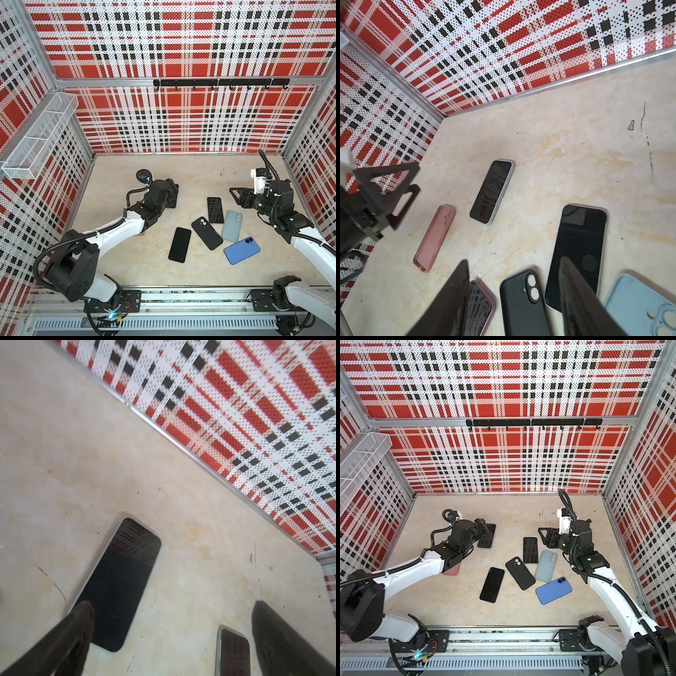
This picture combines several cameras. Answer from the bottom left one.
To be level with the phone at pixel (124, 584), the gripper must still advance 11 cm.
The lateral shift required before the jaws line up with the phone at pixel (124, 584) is 6 cm left.
